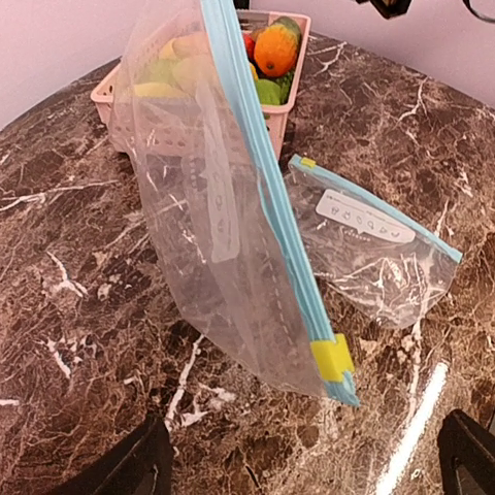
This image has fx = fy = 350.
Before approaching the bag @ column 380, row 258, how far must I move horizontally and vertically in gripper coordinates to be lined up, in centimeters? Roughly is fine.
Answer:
right: 7 centimeters and down: 5 centimeters
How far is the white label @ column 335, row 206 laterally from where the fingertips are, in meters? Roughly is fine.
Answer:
right: 0.03 meters
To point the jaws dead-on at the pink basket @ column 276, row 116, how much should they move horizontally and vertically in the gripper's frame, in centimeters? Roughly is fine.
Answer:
left: 2 centimeters and up: 7 centimeters
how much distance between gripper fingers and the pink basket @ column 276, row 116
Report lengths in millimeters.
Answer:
~276 millimeters
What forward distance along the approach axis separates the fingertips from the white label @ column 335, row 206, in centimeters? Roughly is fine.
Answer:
~23 centimeters
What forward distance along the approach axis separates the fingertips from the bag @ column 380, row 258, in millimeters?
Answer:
~225 millimeters
